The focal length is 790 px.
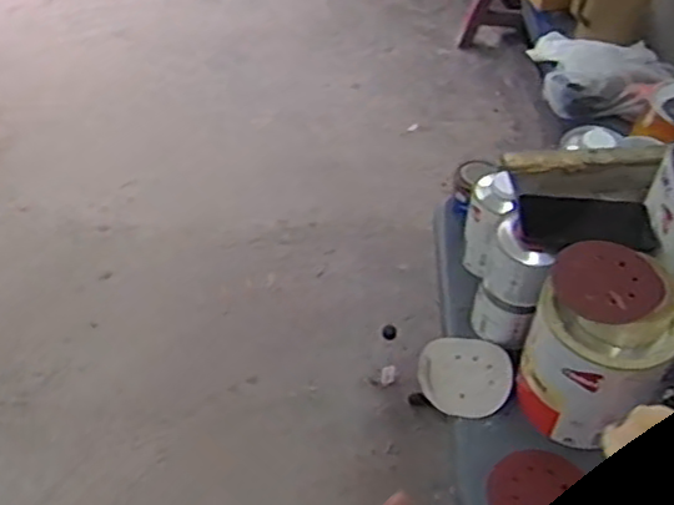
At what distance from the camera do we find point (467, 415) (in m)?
1.088

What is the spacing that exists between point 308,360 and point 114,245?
651 millimetres

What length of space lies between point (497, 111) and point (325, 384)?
1221 millimetres

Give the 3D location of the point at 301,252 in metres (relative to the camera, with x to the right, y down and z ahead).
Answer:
(-0.098, 0.000, 2.178)

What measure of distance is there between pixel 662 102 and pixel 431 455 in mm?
885

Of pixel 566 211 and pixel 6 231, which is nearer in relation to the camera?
pixel 566 211

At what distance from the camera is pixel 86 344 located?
203.6 centimetres

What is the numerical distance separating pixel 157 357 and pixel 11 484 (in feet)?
1.502

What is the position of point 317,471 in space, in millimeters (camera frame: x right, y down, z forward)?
(-43, 484, 1746)

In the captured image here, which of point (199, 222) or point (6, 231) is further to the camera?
point (199, 222)

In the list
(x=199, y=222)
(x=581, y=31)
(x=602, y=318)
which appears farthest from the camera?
(x=199, y=222)

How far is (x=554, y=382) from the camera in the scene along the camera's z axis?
977mm

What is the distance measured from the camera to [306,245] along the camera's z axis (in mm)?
2190

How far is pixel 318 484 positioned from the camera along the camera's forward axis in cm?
173.1

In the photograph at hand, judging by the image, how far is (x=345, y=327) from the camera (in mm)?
2029

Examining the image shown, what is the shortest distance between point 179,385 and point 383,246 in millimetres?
672

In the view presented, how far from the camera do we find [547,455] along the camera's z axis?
3.401ft

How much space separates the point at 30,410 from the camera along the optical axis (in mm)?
1802

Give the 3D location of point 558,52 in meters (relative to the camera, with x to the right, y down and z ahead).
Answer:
(0.536, -0.483, 1.949)

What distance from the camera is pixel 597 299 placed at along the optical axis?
91.7cm

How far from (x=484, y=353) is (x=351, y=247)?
3.565 feet

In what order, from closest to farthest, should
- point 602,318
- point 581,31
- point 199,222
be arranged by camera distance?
1. point 602,318
2. point 581,31
3. point 199,222

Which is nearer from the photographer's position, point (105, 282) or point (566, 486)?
point (566, 486)
